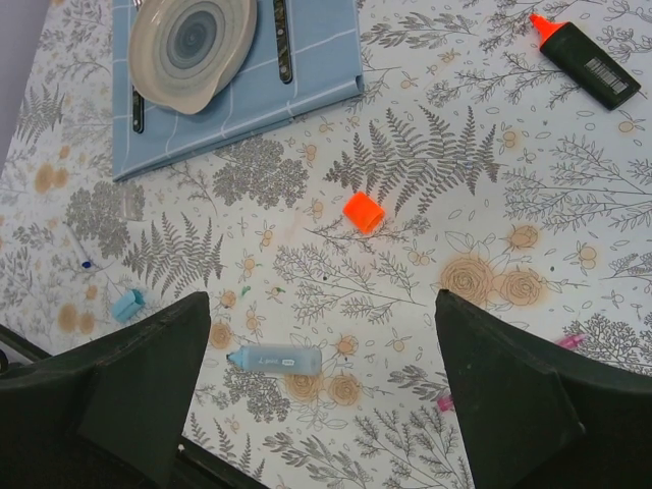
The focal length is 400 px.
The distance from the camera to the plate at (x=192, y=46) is 19 inches.
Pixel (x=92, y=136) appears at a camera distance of 22 inches.
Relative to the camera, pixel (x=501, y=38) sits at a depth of 13 inches.
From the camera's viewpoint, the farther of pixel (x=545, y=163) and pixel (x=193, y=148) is pixel (x=193, y=148).
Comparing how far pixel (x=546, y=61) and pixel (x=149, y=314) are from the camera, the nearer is pixel (x=546, y=61).
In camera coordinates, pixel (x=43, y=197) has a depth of 23 inches.
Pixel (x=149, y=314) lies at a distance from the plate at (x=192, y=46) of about 13 inches.
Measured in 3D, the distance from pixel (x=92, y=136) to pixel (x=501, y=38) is 21 inches.
